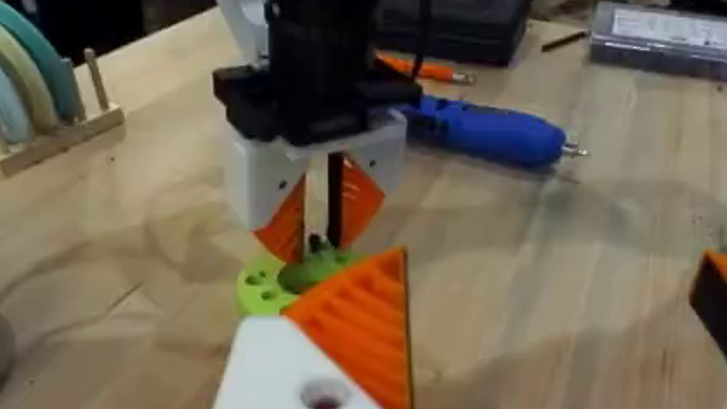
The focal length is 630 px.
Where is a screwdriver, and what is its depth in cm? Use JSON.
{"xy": [502, 136], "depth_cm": 55.5}
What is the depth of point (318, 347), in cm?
14.9
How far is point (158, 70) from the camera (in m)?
0.72
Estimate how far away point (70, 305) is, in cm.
40.4
